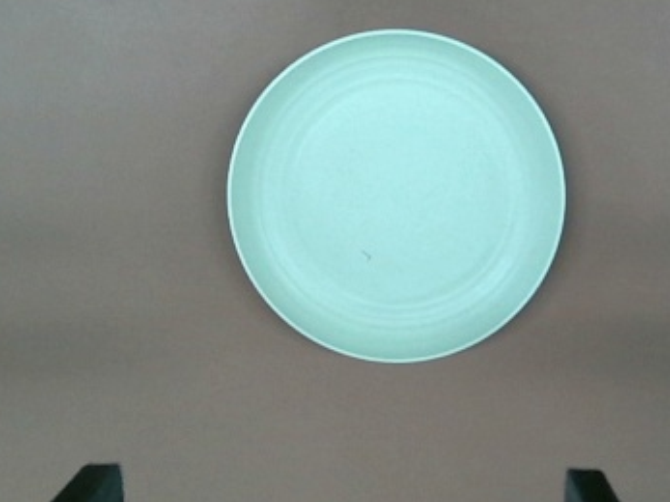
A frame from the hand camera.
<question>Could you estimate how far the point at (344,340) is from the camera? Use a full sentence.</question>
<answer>In camera coordinates, the point at (344,340) has a depth of 0.531 m.</answer>
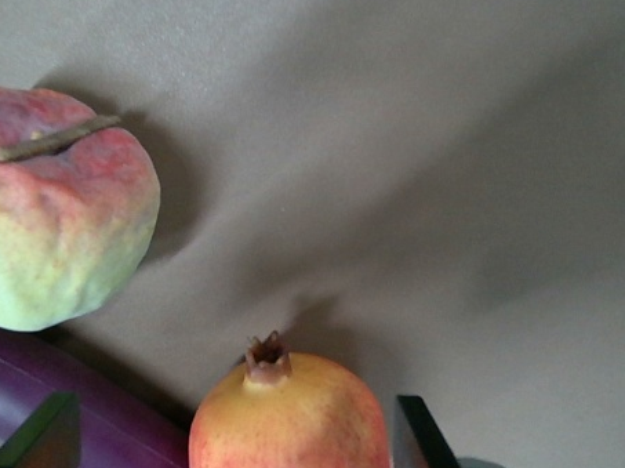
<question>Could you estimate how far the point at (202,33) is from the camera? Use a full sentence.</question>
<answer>In camera coordinates, the point at (202,33) has a depth of 0.179 m.</answer>
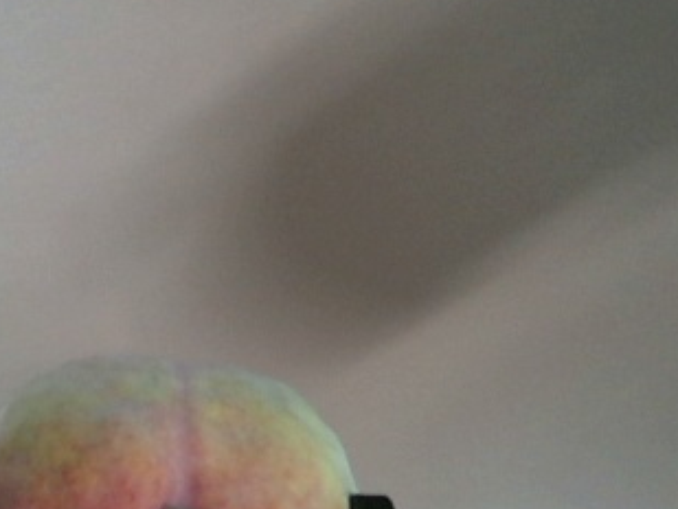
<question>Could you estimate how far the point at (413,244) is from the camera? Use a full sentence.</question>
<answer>In camera coordinates, the point at (413,244) has a depth of 0.281 m.</answer>
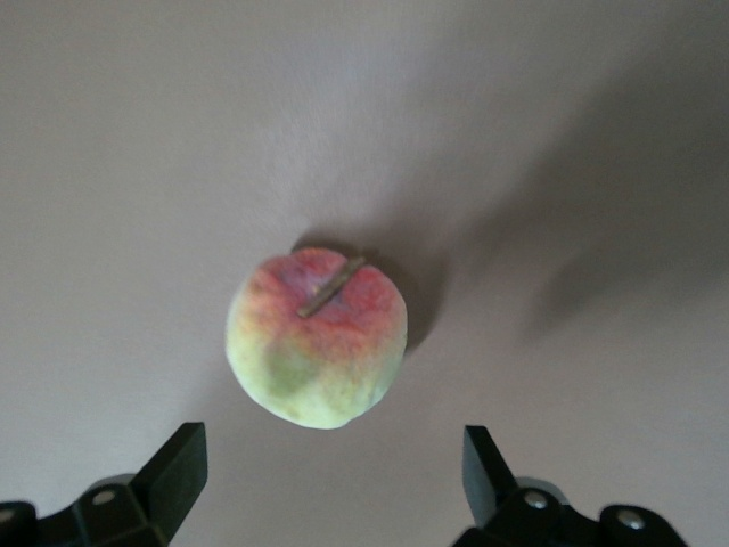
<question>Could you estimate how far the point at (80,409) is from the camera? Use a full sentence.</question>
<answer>In camera coordinates, the point at (80,409) has a depth of 0.294 m.</answer>
